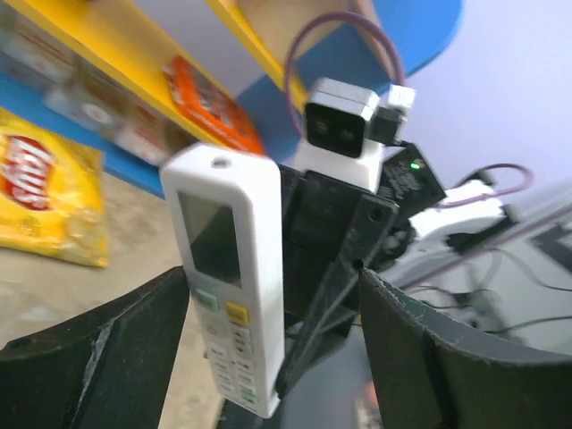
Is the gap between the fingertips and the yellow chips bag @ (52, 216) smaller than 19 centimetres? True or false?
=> False.
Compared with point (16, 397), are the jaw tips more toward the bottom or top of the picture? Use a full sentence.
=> The jaw tips are nearer the top of the picture than point (16, 397).
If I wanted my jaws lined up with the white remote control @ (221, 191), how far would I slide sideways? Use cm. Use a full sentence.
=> The lateral offset of the white remote control @ (221, 191) from the gripper fingertips is 1.2 centimetres left.
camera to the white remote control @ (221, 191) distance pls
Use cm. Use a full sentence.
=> The camera sees the white remote control @ (221, 191) at a depth of 9.7 centimetres.
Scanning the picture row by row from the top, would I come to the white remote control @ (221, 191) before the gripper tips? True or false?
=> True.
